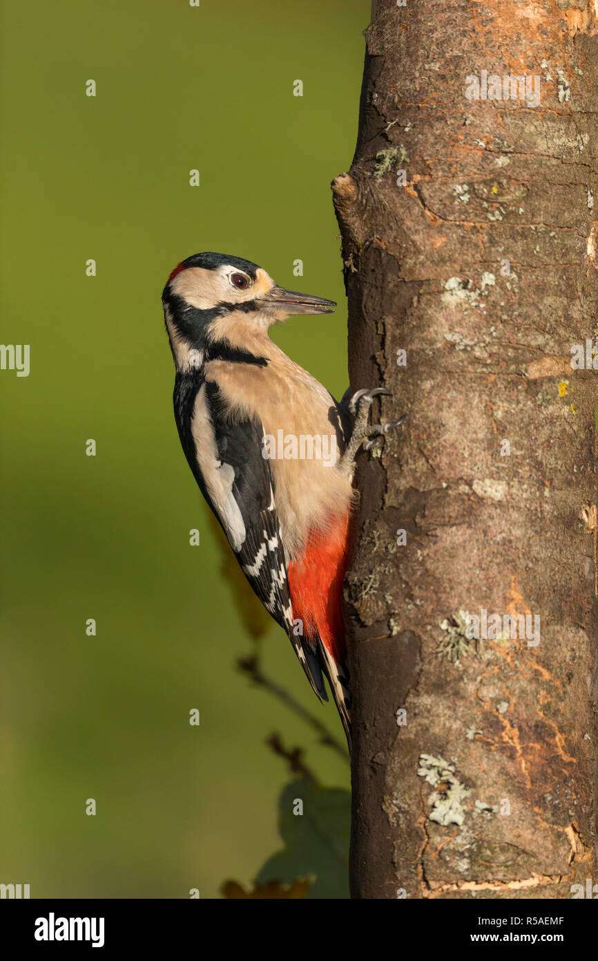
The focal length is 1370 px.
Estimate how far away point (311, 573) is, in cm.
58.2
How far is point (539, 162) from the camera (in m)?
0.46
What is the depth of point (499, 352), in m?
0.45
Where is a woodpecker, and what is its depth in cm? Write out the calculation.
Location: (255, 468)
Edges: (212, 253), (351, 733)
Apparent size = sqrt((351 - 212)^2 + (733 - 253)^2) = 500 px
Real size ≈ 21.5 cm
Depth = focal length * real size / apparent size = 1370 * 21.5 / 500 = 58.9 cm
